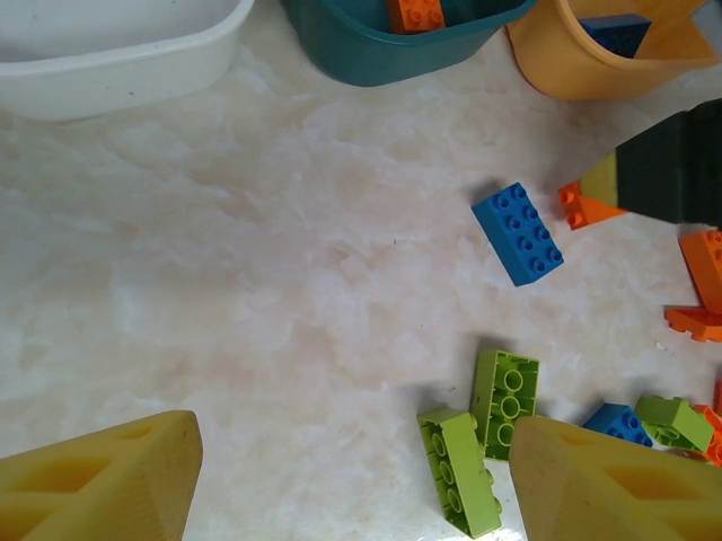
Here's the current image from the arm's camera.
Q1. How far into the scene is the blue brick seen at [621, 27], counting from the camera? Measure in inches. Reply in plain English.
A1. Its depth is about 13.2 in.

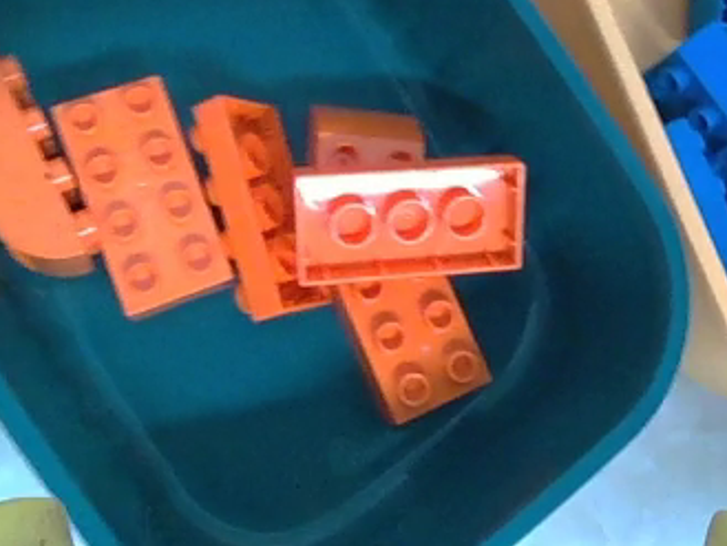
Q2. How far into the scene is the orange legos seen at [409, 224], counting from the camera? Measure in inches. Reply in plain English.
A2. Its depth is about 9.7 in.

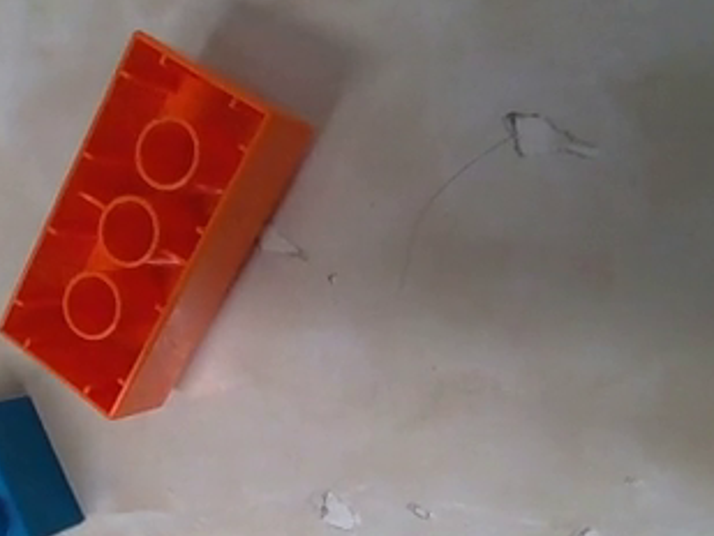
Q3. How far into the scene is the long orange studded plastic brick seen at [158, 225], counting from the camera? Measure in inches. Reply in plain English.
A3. Its depth is about 6.4 in.

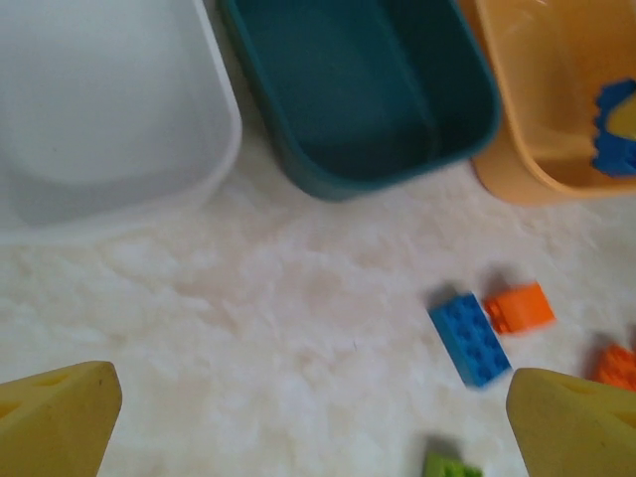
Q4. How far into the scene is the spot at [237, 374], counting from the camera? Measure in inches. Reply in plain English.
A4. Its depth is about 10.2 in.

